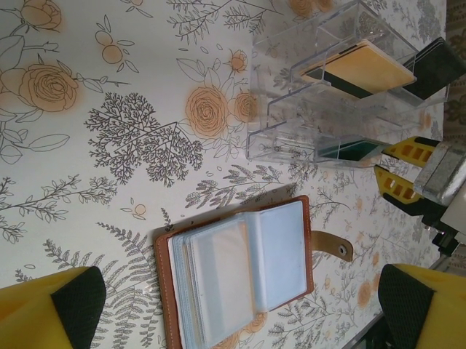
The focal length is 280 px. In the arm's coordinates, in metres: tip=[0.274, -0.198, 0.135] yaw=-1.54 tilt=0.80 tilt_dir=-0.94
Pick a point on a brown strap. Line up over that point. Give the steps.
Brown strap: pixel (328, 243)
Going straight down, the gripper lands at: (120, 224)
Offset right in the picture ≈ 0.189 m
Offset up in the picture ≈ -0.041 m
Picture right, in the arm's axes = (cos(yaw), sin(yaw)) = (cos(-1.54), sin(-1.54)) = (0.031, -1.000)
Picture up, in the arm's axes = (-sin(yaw), cos(yaw)) = (1.000, 0.031)
Move = offset right * picture right + offset up * picture up = 0.189 * (0.031, -1.000) + (-0.041) * (1.000, 0.031) = (-0.035, -0.190) m
Goal = tip + move = (0.274, -0.198) + (-0.035, -0.190) = (0.239, -0.388) m
Distance to move = sqrt((-0.035)^2 + (-0.190)^2) = 0.193 m
Lined up to begin with (within 0.02 m)? 0.193 >= 0.02, so no
